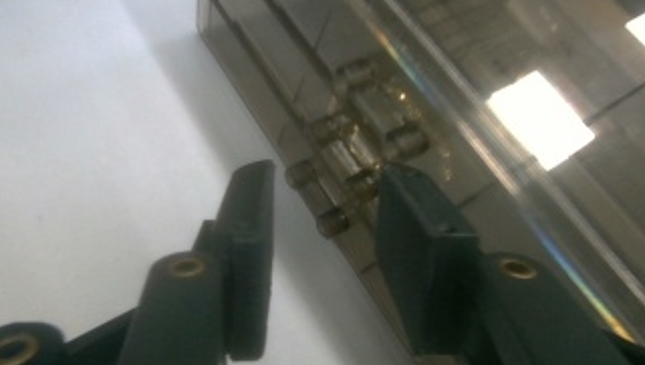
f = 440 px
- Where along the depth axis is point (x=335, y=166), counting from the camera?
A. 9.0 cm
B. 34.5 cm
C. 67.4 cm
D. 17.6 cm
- D.
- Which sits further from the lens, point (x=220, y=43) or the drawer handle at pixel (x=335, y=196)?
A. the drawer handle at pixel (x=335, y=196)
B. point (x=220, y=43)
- B.
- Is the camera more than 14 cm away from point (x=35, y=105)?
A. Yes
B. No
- A.
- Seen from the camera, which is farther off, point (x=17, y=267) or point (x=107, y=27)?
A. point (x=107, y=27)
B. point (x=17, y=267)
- A.
